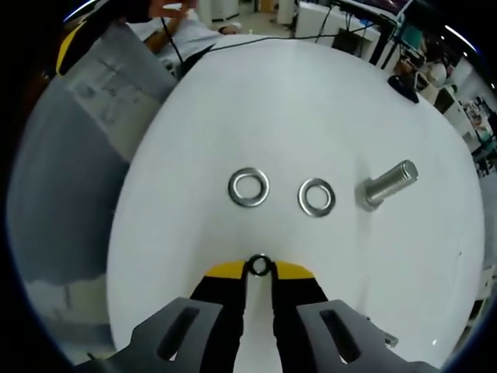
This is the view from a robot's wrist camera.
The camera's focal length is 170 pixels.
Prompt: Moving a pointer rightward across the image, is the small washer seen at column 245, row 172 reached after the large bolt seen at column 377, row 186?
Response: No

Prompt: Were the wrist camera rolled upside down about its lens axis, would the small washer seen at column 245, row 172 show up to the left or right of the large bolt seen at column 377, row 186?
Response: Right

